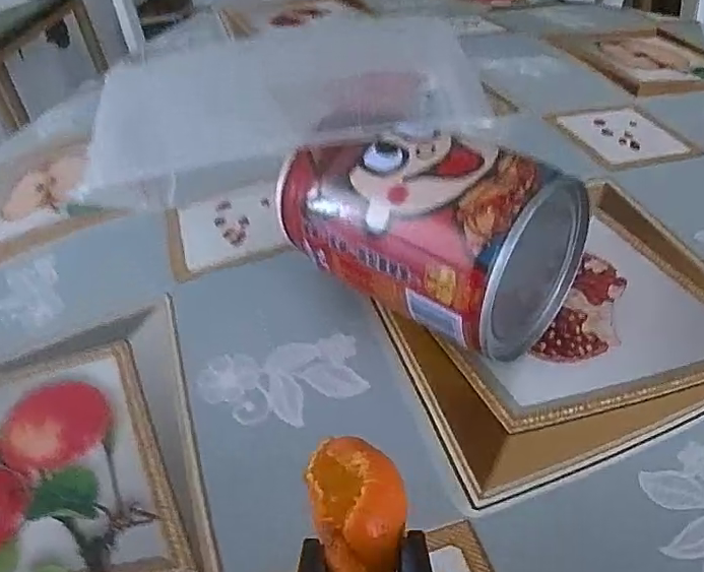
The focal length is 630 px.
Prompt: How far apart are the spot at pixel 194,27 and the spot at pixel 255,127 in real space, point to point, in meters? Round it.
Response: about 0.42 meters

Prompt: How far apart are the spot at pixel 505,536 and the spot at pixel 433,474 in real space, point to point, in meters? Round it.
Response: about 0.03 meters

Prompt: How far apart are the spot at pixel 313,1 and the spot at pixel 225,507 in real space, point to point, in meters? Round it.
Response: about 0.53 meters

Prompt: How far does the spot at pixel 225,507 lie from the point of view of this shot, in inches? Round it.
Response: about 7 inches

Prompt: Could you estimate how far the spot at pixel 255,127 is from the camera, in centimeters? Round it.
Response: about 20 centimeters

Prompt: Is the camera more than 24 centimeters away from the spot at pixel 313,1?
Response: yes

